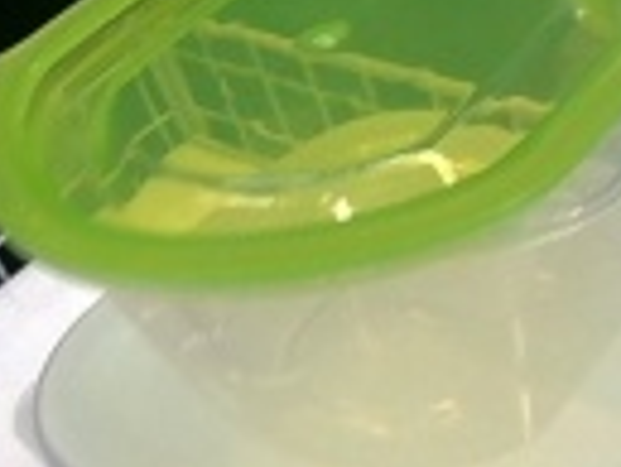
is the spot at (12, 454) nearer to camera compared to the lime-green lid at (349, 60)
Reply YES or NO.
NO
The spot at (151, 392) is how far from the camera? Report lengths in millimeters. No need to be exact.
191
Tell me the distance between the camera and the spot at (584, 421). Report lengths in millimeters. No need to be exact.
161
